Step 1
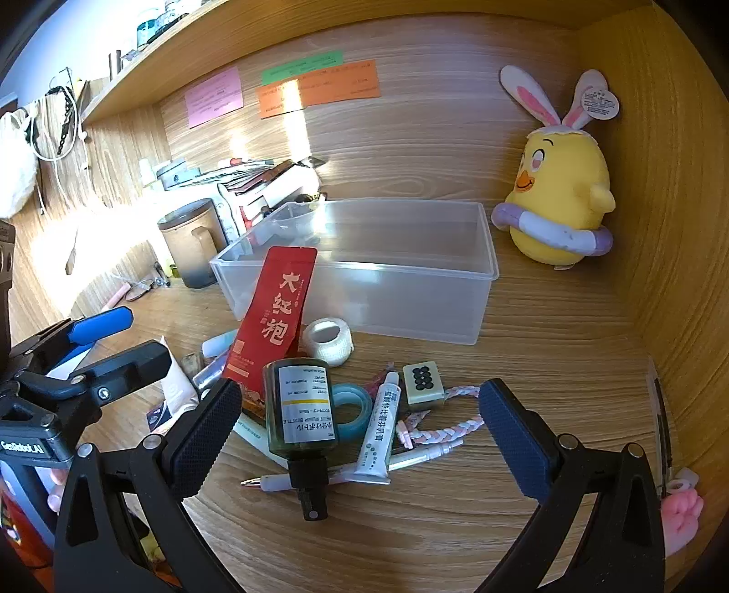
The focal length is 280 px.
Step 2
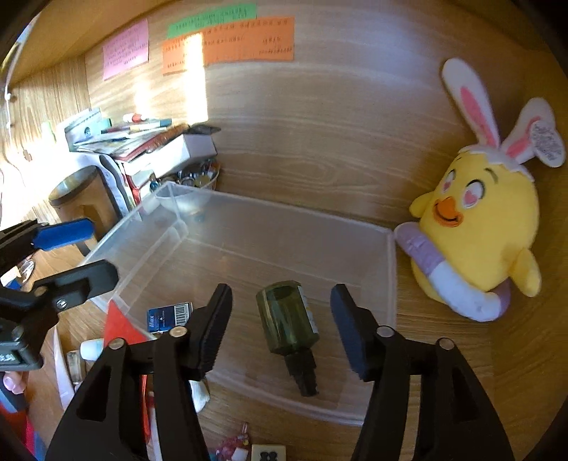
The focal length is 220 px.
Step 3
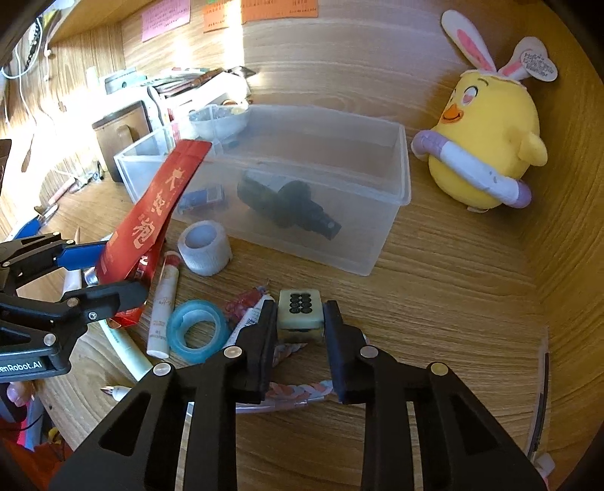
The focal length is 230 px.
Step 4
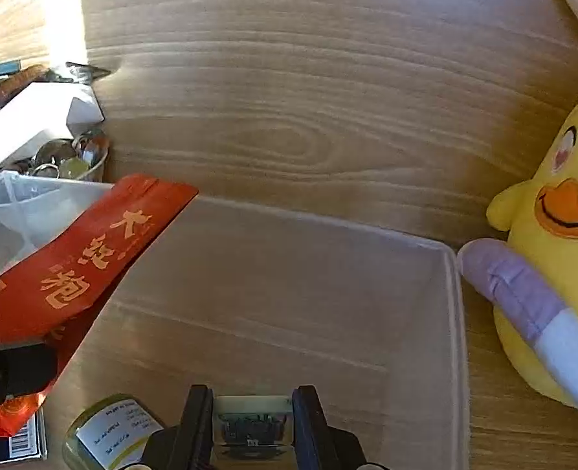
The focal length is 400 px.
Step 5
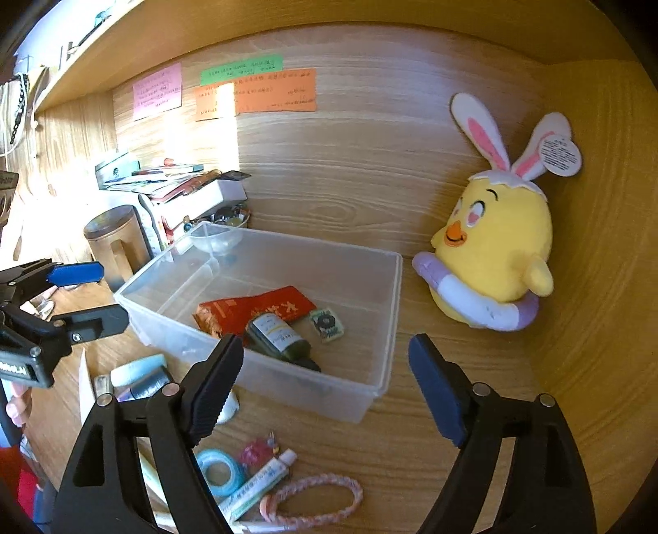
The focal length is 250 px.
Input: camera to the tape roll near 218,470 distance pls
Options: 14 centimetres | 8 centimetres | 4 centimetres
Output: 14 centimetres
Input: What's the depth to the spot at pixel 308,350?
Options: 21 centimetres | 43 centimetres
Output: 21 centimetres
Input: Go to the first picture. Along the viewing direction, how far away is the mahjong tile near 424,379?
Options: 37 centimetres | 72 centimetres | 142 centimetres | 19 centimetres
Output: 19 centimetres
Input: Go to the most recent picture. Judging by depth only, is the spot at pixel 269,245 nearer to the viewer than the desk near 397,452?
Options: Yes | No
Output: No
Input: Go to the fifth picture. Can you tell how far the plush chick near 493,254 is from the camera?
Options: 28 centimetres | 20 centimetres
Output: 20 centimetres
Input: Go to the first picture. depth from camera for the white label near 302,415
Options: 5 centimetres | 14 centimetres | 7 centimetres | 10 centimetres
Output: 14 centimetres
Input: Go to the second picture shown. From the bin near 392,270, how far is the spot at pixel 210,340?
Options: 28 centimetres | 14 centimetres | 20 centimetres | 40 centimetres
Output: 14 centimetres
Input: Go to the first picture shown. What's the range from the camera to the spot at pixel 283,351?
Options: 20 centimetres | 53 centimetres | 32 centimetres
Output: 20 centimetres
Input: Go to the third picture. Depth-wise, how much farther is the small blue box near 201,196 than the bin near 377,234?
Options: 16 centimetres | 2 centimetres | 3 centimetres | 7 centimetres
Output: 3 centimetres
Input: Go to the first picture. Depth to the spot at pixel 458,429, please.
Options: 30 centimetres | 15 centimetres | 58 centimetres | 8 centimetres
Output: 15 centimetres
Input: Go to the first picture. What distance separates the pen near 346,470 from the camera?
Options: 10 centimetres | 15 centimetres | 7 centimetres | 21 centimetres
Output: 15 centimetres
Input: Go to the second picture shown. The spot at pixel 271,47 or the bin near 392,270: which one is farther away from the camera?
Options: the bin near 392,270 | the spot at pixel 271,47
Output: the spot at pixel 271,47
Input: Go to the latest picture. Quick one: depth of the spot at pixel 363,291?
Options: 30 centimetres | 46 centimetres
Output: 30 centimetres
